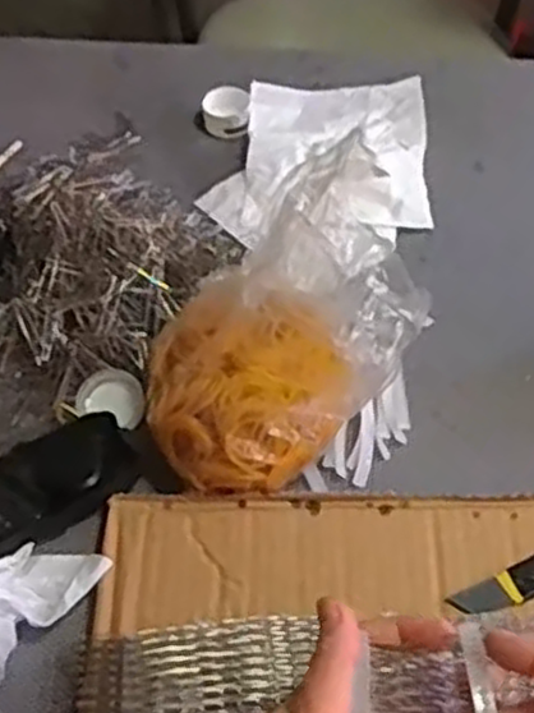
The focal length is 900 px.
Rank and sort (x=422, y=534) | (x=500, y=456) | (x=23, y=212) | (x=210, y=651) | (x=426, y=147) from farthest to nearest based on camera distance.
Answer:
(x=426, y=147) → (x=23, y=212) → (x=500, y=456) → (x=422, y=534) → (x=210, y=651)

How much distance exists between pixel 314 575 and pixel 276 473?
60 millimetres

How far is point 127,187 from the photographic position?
62.7 centimetres

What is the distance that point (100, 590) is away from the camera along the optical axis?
466mm

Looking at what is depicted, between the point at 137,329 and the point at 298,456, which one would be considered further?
the point at 137,329

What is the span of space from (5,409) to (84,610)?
0.510ft

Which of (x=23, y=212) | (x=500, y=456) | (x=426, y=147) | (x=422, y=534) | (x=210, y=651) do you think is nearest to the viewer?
(x=210, y=651)

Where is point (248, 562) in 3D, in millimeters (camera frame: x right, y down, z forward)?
(-10, 112, 478)

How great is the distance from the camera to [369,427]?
0.540 meters

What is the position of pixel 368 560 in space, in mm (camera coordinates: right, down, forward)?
(55, 111, 477)

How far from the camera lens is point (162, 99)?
2.554 ft

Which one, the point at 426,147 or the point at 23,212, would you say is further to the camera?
the point at 426,147

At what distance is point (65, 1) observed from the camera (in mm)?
1909

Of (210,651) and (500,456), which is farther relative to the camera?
(500,456)

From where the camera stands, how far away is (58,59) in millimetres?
811

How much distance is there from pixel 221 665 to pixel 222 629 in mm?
20

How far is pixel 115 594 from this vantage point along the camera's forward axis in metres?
0.465

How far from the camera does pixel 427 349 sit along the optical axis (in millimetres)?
587

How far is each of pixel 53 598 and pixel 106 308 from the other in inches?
7.53

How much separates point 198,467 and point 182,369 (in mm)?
59

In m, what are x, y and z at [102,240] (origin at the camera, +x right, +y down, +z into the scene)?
(-0.103, -0.070, 0.590)

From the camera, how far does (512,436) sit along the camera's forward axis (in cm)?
54.5

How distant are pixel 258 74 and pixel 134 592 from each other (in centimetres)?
49.0
